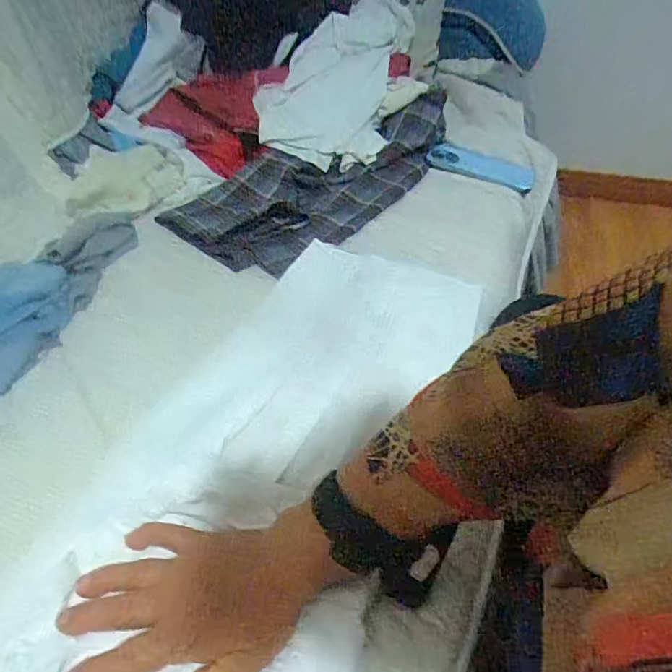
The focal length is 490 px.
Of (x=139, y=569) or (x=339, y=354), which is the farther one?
(x=339, y=354)

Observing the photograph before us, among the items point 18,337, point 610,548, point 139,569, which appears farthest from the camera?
point 18,337

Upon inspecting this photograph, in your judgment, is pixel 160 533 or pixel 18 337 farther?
pixel 18 337

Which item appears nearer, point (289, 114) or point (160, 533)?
point (160, 533)

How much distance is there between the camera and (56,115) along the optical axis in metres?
0.709

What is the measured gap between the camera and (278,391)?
1.508ft

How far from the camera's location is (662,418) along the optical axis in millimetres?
210

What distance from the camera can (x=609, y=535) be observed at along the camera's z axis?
0.223m

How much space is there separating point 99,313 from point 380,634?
0.414m

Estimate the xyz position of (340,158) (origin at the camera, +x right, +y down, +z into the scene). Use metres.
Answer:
(0.007, -0.270, 0.750)

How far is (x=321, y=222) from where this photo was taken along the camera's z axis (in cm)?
66.6

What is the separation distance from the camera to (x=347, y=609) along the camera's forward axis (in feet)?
1.046

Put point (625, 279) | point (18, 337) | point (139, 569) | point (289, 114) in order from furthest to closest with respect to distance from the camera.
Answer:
1. point (289, 114)
2. point (18, 337)
3. point (139, 569)
4. point (625, 279)

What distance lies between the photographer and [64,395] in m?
0.448

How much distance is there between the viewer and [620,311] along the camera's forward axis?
0.236 meters

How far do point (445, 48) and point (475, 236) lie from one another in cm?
42.8

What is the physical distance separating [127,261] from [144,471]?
29.1cm

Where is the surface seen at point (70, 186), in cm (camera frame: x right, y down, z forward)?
(-37.1, -20.8, 68.7)

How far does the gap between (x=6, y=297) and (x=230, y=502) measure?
0.344 meters

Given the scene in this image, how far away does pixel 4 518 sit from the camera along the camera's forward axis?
0.362 metres

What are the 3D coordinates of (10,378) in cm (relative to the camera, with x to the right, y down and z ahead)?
(-30.9, 4.0, 46.7)

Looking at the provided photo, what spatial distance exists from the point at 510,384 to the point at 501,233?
555 millimetres

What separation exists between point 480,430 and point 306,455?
0.574 feet
